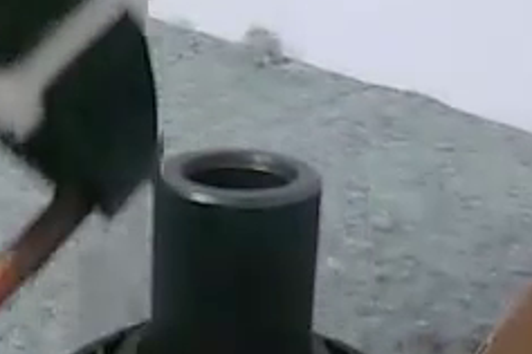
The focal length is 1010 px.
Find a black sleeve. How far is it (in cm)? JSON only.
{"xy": [232, 281], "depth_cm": 10.8}
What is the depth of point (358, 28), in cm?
52.5
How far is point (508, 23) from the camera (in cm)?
47.9
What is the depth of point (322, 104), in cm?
49.2
